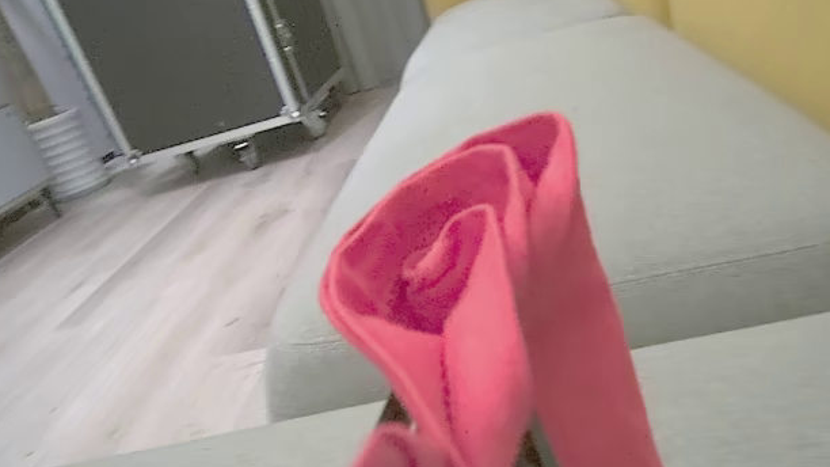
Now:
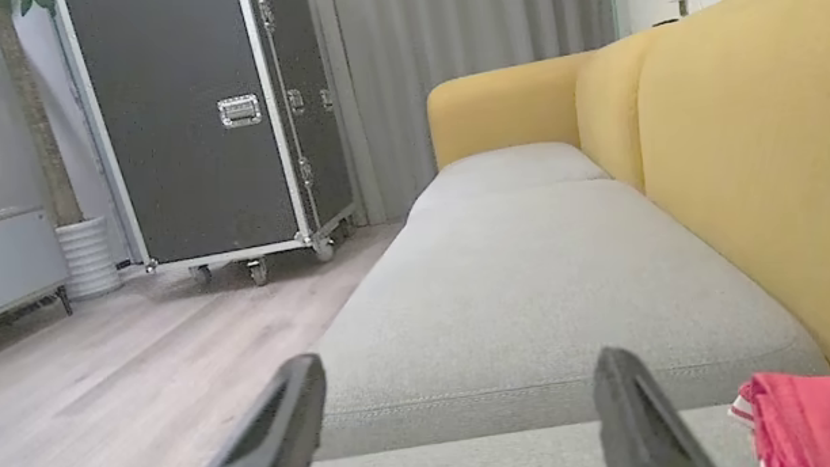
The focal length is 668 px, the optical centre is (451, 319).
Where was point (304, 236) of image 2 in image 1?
[292, 111]
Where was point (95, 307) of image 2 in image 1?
[84, 206]
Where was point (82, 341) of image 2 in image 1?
[74, 244]
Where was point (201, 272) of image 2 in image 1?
[188, 159]
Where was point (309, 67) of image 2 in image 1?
out of view
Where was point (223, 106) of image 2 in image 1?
out of view
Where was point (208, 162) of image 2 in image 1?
[175, 34]
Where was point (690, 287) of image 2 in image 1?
[757, 147]
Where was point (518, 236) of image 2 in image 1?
[534, 96]
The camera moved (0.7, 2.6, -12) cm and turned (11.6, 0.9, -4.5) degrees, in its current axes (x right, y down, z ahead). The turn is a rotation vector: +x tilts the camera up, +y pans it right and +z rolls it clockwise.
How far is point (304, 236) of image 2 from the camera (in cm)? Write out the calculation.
Same point in image 1: (292, 111)
Lens distortion: small
Without the rotation = (292, 111) rotated by (-11.6, -0.9, 4.5) degrees = (299, 240)
Disparity in x = 299 - 304 = -5 px, too small to triangulate
Estimated depth ≈ 268.7 cm
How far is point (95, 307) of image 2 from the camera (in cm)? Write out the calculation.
Same point in image 1: (84, 206)
Lens distortion: small
Without the rotation = (84, 206) rotated by (-11.6, -0.9, 4.5) degrees = (82, 313)
Disparity in x = 82 - 95 = -13 px
Pixels from centre = 82 - 451 = -369 px
Depth = (focal length × move right - pixels from centre × move ahead) / disparity = (668 × 0.7 - (-369) × (-12)) / (-13) = (467.6 - 4428) / (-13) = -3960.4 / (-13) = 304.6 cm
